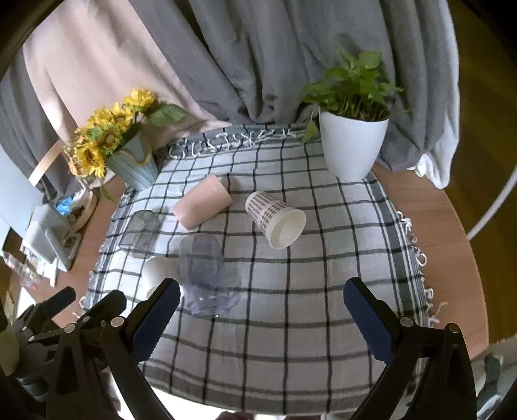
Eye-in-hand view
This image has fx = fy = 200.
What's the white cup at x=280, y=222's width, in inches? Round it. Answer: 2 in
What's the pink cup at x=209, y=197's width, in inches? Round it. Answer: 3 in
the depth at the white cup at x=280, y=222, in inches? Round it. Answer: 12 in
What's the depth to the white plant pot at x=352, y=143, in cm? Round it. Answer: 31 cm
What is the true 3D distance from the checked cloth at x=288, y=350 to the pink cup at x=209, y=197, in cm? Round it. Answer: 29 cm
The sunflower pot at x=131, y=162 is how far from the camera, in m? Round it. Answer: 0.42 m
